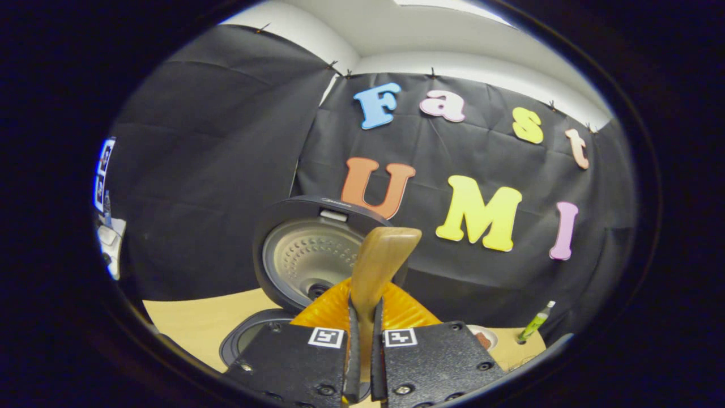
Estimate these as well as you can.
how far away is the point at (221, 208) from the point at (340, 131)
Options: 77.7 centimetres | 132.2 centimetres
77.7 centimetres
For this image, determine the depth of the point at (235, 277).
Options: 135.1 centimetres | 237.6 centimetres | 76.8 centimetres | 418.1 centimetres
76.8 centimetres
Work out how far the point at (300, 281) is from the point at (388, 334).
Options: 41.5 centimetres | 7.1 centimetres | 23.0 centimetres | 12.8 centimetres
23.0 centimetres
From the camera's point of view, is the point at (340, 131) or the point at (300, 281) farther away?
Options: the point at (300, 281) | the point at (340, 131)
the point at (340, 131)
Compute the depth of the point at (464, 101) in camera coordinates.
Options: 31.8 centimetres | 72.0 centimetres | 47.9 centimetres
72.0 centimetres
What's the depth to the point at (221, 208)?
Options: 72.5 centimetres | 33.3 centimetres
72.5 centimetres
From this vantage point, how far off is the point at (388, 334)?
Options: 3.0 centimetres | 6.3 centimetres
6.3 centimetres
